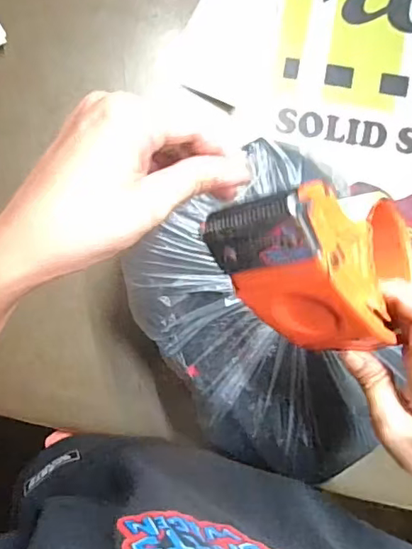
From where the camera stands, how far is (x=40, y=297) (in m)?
0.612

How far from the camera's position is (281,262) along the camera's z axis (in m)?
0.275

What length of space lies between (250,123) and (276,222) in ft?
1.400

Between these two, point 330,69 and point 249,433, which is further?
point 330,69

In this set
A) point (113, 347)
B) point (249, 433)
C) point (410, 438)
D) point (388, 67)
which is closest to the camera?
point (410, 438)

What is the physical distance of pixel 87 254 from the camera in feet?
0.762

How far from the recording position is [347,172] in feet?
2.203

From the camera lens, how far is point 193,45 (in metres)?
0.663

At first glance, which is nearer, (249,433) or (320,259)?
(320,259)

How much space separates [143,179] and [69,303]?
418 mm

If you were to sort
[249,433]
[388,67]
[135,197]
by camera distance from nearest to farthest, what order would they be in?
1. [135,197]
2. [249,433]
3. [388,67]

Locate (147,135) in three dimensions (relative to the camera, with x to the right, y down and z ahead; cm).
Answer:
(-2.6, -6.0, 23.0)

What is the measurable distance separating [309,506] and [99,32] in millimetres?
568

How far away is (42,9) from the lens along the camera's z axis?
2.074 ft

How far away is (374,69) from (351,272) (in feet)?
1.589

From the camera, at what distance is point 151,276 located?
0.475 metres

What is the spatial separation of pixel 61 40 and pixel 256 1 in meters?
0.243

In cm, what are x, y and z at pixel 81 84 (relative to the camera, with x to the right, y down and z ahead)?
(-15.3, -23.0, 64.0)

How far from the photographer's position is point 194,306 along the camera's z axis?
0.478 m

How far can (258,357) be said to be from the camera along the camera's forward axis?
0.475 m

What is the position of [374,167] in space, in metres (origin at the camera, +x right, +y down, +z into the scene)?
(0.195, -0.126, 0.676)

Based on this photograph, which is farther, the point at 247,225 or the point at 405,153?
the point at 405,153
